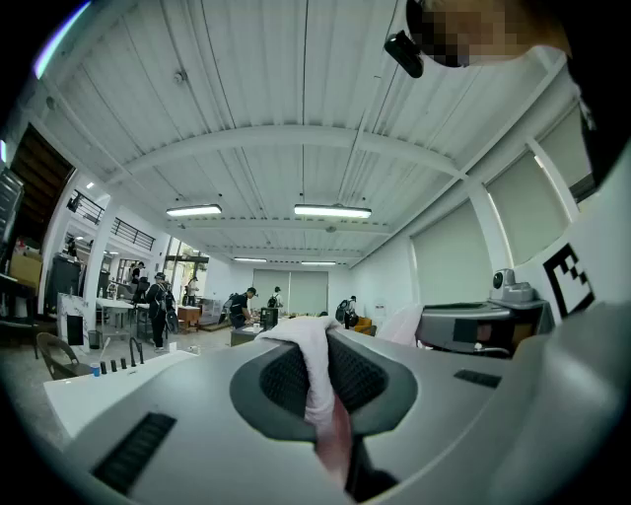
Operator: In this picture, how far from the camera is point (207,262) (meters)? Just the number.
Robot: 4.63
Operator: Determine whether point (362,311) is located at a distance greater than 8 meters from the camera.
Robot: No
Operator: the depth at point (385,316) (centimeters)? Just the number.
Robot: 343
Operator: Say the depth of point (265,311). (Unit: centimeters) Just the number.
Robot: 317
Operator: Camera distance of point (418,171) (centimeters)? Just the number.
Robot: 169
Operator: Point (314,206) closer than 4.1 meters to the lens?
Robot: Yes
